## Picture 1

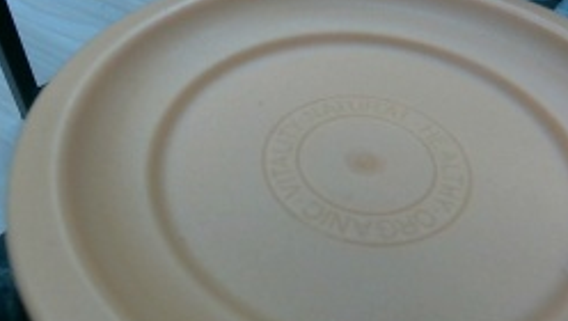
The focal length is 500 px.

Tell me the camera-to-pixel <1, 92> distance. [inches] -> 11.2 in
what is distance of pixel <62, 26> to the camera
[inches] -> 13.4 in
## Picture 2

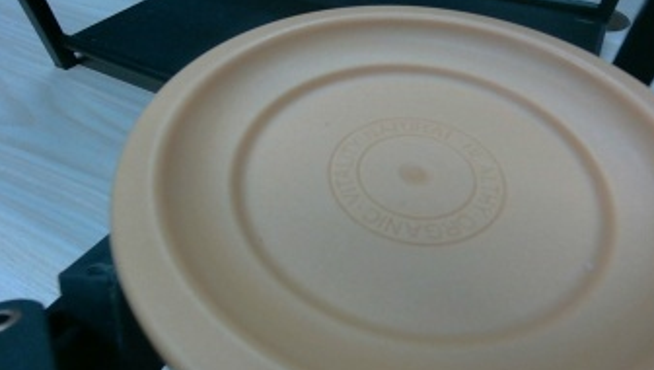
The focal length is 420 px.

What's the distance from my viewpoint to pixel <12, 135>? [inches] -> 8.9 in
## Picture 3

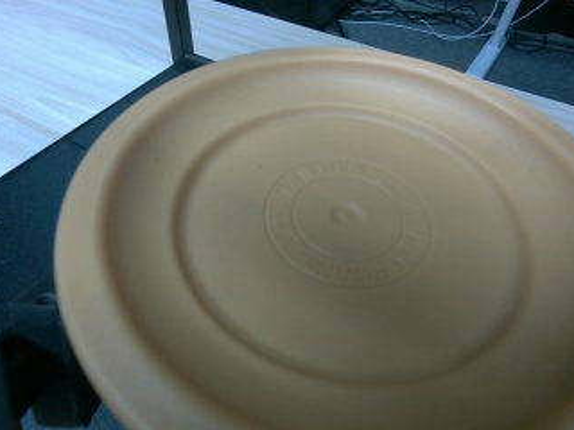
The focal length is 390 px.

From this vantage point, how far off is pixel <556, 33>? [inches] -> 65.6 in
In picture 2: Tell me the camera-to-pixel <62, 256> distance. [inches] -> 6.7 in
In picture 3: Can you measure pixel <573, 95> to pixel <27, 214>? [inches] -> 68.0 in
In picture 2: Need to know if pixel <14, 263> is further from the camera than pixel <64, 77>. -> no
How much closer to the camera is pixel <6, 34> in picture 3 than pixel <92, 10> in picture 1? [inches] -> 3.2 in
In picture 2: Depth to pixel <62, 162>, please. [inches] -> 8.2 in
